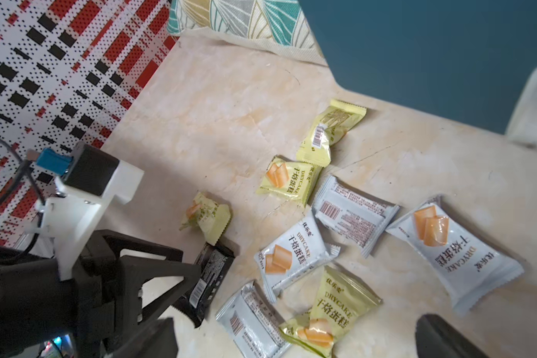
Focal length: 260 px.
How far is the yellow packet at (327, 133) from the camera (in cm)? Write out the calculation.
Real size: about 8.1 cm
Endpoints: (307, 162), (350, 103)
Size in pixels = sqrt((350 - 307)^2 + (162 - 103)^2) = 73 px
Distance = focal length * real size / size in pixels = 260 * 8.1 / 73 = 28.8 cm
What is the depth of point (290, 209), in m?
0.30
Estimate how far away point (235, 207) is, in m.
0.34
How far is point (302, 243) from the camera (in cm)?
26.3
